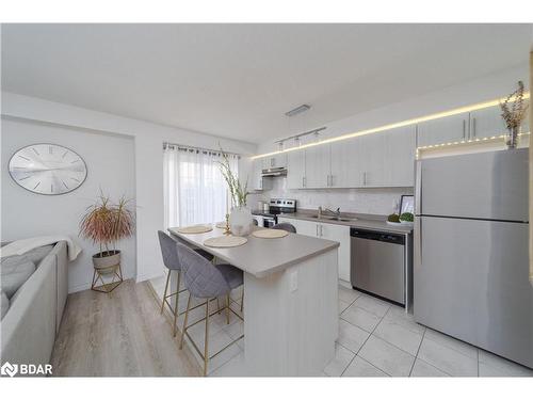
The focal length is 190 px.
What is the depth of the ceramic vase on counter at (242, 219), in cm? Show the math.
Edges: (241, 205), (241, 236)
Real size ≈ 29.1 cm
Size in pixels = 236 - 205 = 31 px
Depth = focal length * real size / size in pixels = 190 * 29.1 / 31 = 178.4 cm
